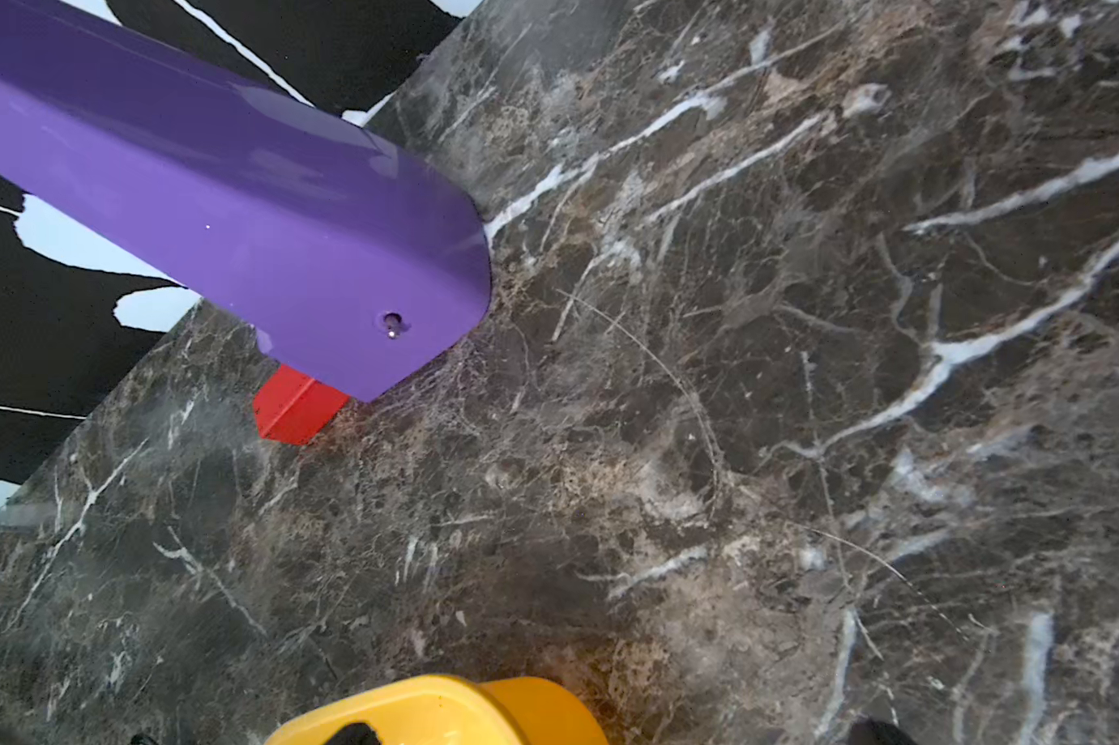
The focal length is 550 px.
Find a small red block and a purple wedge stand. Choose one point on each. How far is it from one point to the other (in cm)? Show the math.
Small red block: at (296, 404), depth ≈ 32.1 cm
Purple wedge stand: at (313, 228), depth ≈ 22.3 cm
Offset in the image plane ≈ 8.9 cm
Depth offset = 32.1 - 22.3 = 9.8 cm
Straight-line distance = sqrt(offset in the image plane^2 + depth offset^2) = sqrt(8.9^2 + 9.8^2) = 13.2 cm
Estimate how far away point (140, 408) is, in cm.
47.6
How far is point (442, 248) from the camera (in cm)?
27.2
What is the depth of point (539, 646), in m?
0.246
